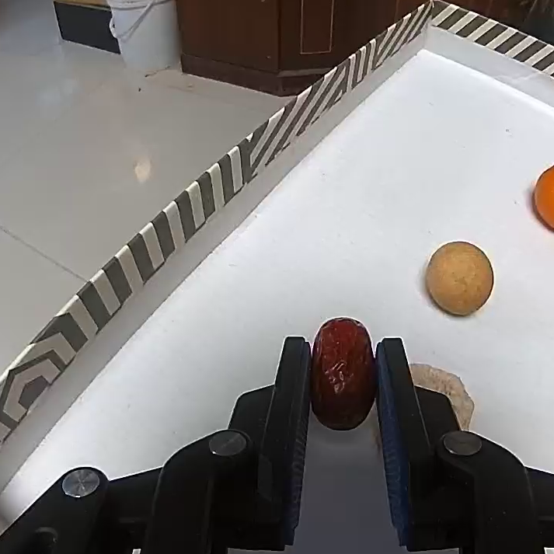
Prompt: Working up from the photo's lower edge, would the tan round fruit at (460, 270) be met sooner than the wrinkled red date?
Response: No

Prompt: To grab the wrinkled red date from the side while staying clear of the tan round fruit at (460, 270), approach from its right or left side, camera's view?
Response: Left

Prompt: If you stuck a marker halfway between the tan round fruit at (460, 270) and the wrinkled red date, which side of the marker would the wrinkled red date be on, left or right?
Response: Left

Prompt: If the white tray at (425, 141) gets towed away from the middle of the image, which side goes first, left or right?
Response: Right

